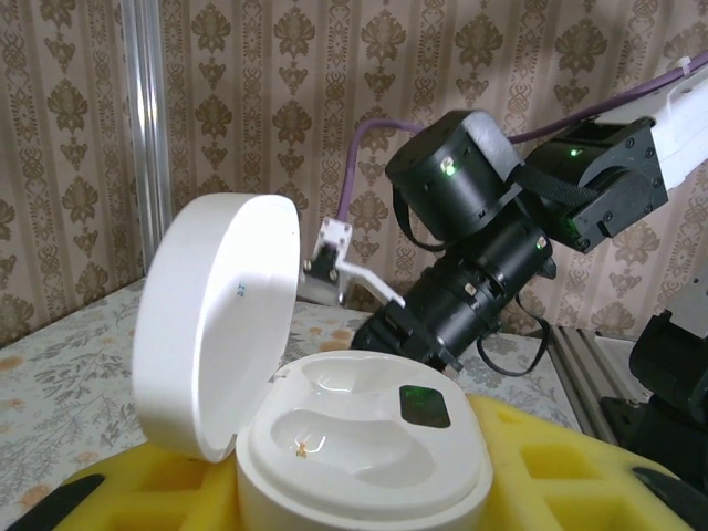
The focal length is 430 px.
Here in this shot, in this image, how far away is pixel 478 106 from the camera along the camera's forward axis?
2.136 feet

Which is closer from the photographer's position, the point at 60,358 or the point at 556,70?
the point at 60,358

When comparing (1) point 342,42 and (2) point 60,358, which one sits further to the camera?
(1) point 342,42

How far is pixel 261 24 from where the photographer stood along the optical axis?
67.4cm

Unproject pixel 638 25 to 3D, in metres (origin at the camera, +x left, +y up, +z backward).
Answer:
(-0.383, 0.328, -0.582)

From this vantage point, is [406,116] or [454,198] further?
[406,116]

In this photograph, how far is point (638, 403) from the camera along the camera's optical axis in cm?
51.0

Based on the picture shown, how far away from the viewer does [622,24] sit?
58.5 centimetres

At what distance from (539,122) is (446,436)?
0.67 m

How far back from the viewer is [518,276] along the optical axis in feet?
0.92

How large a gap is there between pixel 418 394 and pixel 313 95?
68.6 centimetres

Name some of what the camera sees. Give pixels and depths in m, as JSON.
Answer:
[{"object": "charging case", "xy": [358, 448], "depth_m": 0.063}]

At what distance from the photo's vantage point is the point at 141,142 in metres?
0.74

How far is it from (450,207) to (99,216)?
0.64 metres

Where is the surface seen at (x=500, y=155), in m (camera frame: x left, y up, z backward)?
(-0.086, 0.067, -0.258)

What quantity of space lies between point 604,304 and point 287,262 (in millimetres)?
738

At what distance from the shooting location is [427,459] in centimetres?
6.1

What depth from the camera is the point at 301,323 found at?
2.186 feet
